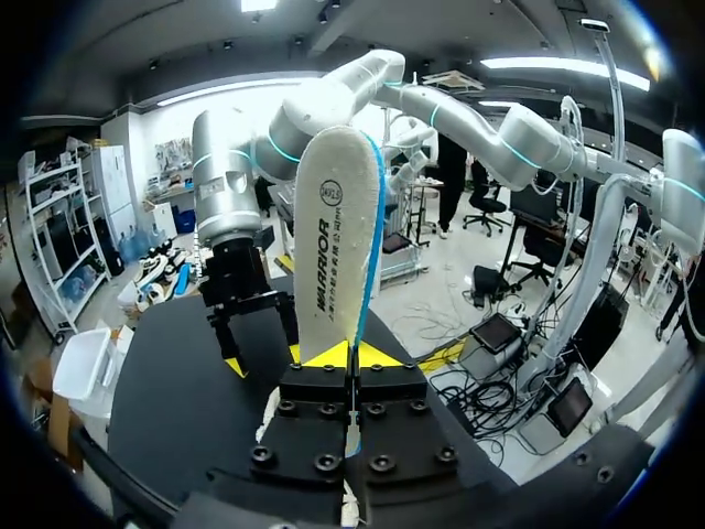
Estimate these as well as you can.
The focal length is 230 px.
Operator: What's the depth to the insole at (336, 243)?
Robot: 10.5cm
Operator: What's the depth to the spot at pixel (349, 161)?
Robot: 8.9cm
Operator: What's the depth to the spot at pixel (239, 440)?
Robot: 25.6cm
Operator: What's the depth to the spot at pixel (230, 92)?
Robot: 307.2cm
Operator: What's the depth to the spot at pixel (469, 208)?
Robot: 397.7cm
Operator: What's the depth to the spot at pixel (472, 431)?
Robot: 72.1cm
